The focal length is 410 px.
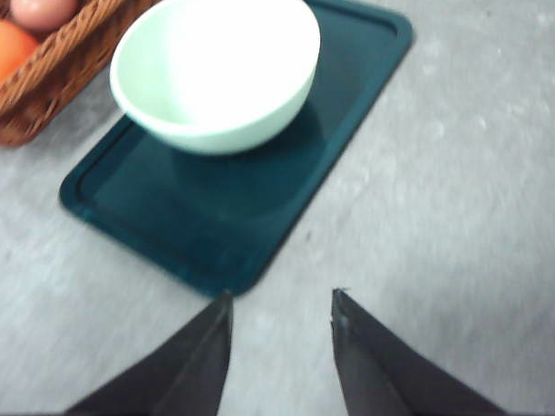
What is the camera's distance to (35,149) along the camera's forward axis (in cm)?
32.4

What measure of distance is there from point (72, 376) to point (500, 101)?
0.328 metres

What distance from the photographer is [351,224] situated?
10.24 inches

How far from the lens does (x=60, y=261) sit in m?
0.276

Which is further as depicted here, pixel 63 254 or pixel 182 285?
pixel 63 254

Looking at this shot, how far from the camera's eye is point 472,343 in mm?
220

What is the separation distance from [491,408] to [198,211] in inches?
8.92

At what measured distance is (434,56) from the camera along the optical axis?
313 millimetres

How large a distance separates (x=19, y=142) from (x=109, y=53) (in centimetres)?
10.3

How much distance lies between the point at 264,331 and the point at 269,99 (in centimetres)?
16.4

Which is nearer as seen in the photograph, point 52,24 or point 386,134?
point 386,134

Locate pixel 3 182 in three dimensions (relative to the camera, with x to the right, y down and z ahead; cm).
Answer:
(-20.7, -1.9, 31.3)

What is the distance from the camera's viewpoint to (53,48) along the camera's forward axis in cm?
28.0

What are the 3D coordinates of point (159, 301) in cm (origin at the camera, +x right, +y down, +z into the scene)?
(-7.3, 5.7, 25.4)

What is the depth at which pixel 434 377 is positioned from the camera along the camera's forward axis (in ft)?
0.252

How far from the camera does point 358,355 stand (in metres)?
0.091

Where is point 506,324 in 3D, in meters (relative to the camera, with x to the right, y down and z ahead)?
(0.124, 0.063, 0.222)

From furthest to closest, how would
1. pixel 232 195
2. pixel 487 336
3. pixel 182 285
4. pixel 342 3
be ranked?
pixel 342 3 > pixel 232 195 > pixel 182 285 > pixel 487 336

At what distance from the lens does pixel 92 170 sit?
11.88 inches

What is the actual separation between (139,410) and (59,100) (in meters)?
0.325

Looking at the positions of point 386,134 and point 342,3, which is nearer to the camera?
point 386,134

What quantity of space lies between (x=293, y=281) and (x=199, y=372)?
0.536 feet

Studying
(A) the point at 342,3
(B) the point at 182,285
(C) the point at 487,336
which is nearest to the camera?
(C) the point at 487,336
